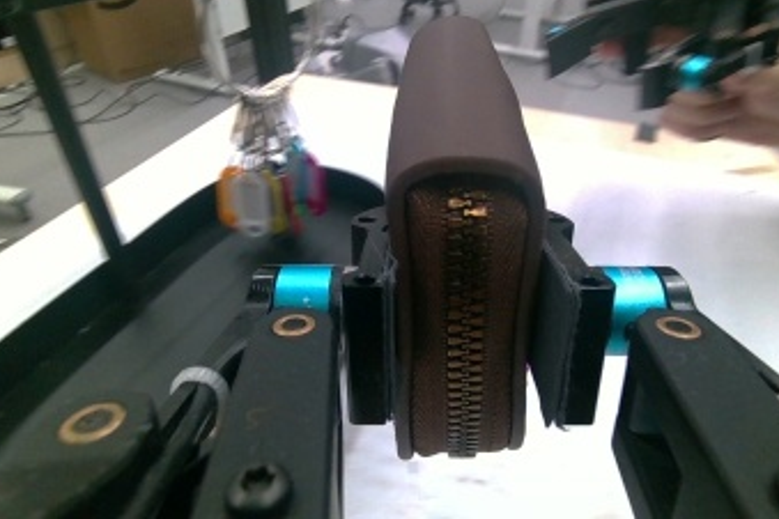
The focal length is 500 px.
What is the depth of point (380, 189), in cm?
36.0
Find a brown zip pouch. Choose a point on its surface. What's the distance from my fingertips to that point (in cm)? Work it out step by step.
Where the fingertips would meet: pixel (456, 276), depth ≈ 11.4 cm
Brown zip pouch: pixel (465, 203), depth ≈ 8.1 cm
Ahead = object depth − fingertip depth = 8.1 − 11.4 = -3.3 cm
Right of the fingertips ≈ -0.1 cm
Down from the fingertips ≈ -1.4 cm
Distance = √(ahead² + right² + down²) = √((-3.3)² + (-0.1)² + (-1.4)²) = 3.6 cm
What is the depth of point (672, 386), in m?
0.06
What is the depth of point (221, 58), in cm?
206.0
